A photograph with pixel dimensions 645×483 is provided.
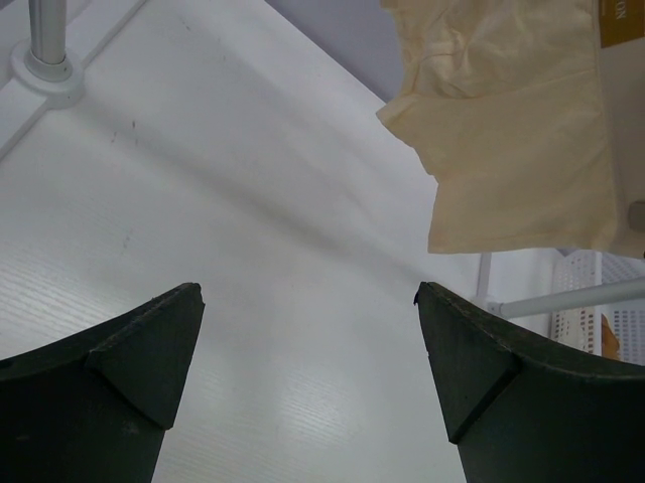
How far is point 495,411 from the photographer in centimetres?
8.6

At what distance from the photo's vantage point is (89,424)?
0.262 feet

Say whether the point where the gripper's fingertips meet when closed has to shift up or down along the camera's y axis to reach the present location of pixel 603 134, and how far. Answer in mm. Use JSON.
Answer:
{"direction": "up", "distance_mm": 92}

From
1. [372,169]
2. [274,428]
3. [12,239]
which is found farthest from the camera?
[372,169]

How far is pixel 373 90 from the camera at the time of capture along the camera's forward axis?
62.0cm

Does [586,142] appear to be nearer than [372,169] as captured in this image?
Yes

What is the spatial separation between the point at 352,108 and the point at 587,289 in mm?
394

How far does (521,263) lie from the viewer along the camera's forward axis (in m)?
0.71

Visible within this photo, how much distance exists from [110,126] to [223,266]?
0.18 meters

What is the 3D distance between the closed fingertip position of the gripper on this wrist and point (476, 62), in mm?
237

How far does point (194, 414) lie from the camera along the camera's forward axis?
14.35 inches

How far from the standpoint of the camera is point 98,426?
0.272ft

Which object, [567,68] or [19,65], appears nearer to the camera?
[567,68]

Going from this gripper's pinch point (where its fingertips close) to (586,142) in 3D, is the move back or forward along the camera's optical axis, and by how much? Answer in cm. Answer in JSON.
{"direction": "forward", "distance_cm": 12.0}

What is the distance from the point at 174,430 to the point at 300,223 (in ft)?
0.84

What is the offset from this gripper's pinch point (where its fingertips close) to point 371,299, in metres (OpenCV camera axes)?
(0.065, 0.051, 0.361)

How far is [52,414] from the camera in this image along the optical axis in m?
0.07

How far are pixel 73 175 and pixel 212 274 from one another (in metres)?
0.16

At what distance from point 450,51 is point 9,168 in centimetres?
38.2

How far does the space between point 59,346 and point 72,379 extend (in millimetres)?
18

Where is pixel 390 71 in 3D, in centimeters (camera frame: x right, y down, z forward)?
(9.7, -26.2, 58.6)

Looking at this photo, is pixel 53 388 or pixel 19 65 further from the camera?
pixel 19 65

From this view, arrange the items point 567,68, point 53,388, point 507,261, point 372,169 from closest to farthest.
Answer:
point 53,388 → point 567,68 → point 372,169 → point 507,261

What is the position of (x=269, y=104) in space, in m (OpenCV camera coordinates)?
(-0.072, -0.184, 0.505)

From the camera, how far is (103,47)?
40.9cm

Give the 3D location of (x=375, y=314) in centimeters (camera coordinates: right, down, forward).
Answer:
(6.4, 8.6, 50.7)

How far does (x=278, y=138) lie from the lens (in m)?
0.50
